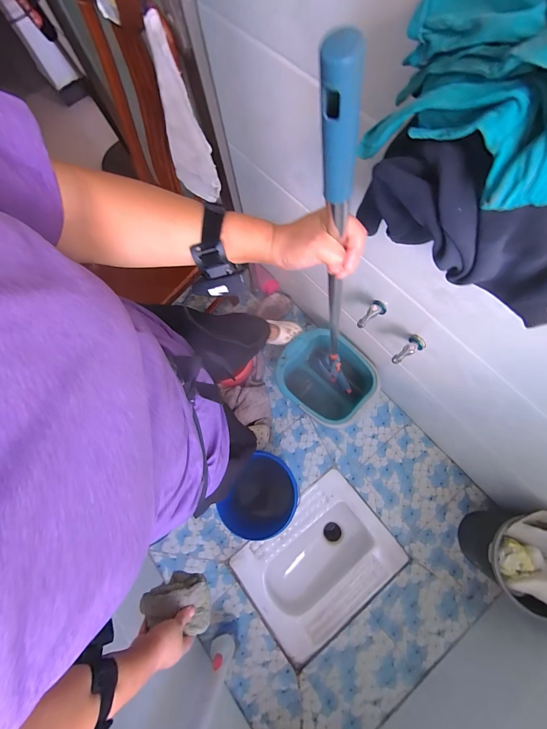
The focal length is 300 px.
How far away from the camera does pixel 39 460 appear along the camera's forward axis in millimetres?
153

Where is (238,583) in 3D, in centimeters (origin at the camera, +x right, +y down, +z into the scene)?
(-12.7, 80.4, 108.8)

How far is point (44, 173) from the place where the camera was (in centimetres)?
23.3

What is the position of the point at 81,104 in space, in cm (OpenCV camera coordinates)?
(-130.8, -177.5, 201.9)

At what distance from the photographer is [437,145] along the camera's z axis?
0.28 metres

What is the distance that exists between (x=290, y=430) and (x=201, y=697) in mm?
818

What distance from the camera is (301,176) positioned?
2.504 ft

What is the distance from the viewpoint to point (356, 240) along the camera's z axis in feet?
1.03

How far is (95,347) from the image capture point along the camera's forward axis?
0.19m

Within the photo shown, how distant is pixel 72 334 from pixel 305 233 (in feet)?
0.76

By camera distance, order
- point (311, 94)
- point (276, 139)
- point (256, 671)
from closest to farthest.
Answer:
point (311, 94) → point (276, 139) → point (256, 671)

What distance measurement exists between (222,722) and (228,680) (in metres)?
0.15

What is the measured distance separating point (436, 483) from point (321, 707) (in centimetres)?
83.5

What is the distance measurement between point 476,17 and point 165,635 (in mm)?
801

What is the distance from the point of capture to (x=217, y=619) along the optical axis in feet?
3.48

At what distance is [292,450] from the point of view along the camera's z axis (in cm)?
122.8

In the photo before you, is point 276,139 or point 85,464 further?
point 276,139

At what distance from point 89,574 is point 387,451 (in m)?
1.18

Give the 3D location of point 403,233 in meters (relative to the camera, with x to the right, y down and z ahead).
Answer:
(0.200, -0.203, 0.457)

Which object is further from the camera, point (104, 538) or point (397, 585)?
point (397, 585)

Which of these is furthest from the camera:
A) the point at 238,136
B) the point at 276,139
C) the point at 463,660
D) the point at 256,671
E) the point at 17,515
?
the point at 463,660

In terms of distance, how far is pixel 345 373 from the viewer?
3.874ft

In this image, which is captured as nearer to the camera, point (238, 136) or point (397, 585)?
point (238, 136)
